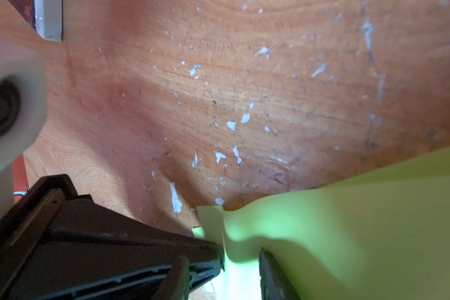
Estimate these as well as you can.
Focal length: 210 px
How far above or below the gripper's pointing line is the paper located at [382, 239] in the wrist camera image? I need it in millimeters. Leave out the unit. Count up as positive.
33
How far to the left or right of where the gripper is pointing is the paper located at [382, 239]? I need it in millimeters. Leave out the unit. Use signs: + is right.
51
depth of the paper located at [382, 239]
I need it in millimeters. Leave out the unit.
67
